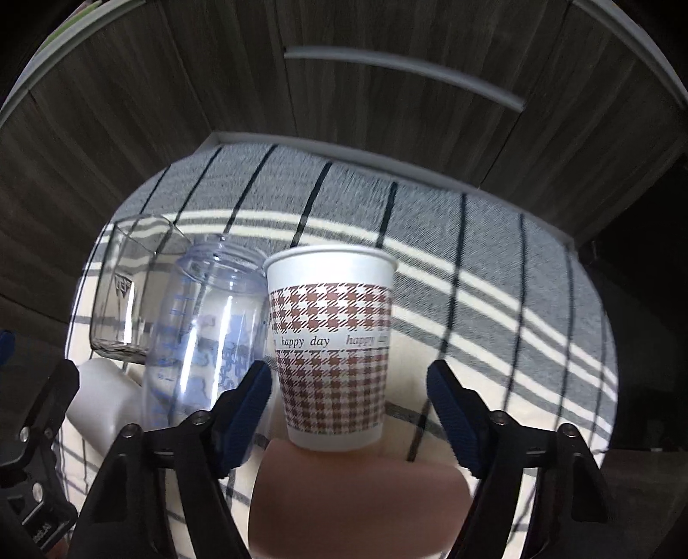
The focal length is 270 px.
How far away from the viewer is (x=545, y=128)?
1.283 ft

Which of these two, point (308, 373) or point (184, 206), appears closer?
point (308, 373)

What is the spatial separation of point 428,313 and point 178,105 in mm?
956

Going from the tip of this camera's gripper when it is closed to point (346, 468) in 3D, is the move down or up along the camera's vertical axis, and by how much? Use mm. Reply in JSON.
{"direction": "down", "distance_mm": 43}

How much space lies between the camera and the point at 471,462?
65 millimetres

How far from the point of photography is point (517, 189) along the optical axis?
0.61 metres

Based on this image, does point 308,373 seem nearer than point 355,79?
Yes

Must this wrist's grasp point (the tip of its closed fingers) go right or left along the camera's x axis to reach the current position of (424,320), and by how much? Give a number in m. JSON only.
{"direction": "right", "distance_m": 0.050}

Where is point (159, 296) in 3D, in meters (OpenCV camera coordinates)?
(-0.152, 0.001, 0.175)

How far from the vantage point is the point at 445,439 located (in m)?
0.15

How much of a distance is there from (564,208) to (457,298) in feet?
2.41

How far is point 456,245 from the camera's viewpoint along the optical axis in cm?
19.0

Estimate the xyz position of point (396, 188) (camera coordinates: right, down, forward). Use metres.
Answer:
(0.040, -0.090, 0.207)

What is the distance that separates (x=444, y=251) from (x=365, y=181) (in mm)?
89

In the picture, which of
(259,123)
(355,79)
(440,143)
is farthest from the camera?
(259,123)

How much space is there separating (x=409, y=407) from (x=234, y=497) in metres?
0.14

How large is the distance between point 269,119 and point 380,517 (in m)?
0.93

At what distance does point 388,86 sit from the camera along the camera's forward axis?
479 millimetres

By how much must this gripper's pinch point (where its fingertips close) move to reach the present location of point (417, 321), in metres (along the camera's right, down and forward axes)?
(0.045, -0.019, 0.043)

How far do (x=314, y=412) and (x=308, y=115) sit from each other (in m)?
0.79

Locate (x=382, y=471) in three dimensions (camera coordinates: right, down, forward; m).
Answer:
(0.016, 0.083, 0.105)

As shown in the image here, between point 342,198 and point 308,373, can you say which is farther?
point 342,198

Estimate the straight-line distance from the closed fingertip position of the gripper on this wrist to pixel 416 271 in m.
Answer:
0.09

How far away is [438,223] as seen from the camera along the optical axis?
0.20 meters

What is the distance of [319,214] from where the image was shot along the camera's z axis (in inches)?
7.82

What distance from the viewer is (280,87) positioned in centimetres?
55.4

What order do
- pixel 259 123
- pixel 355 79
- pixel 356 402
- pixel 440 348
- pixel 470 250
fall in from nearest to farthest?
pixel 356 402 → pixel 440 348 → pixel 470 250 → pixel 355 79 → pixel 259 123
